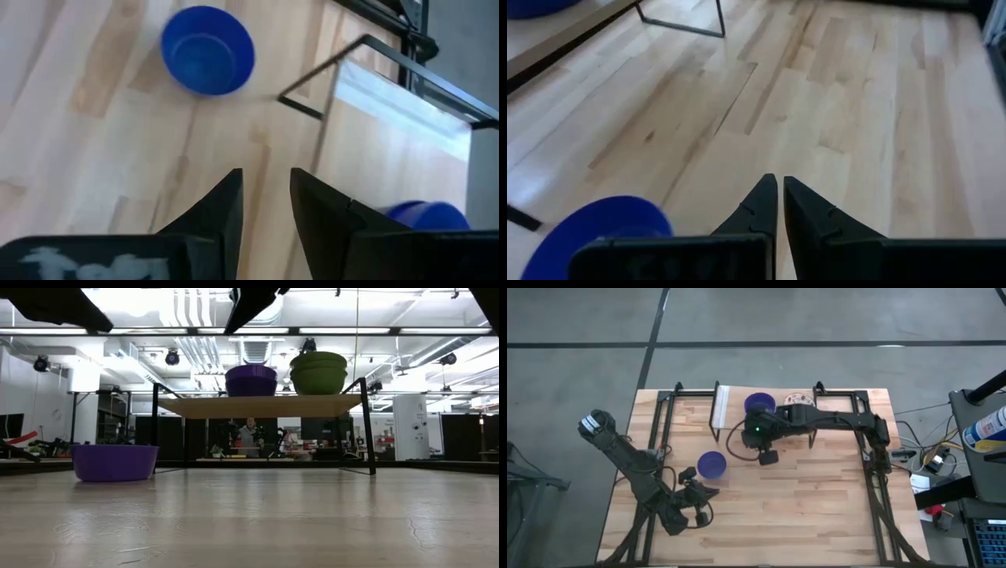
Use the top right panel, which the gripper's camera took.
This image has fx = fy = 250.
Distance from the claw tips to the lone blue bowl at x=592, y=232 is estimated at 9 in.
